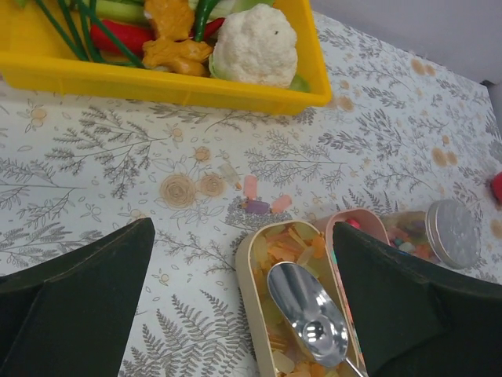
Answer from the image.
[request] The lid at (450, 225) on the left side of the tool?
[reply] no
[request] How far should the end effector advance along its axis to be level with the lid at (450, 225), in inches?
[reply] 4.8 inches
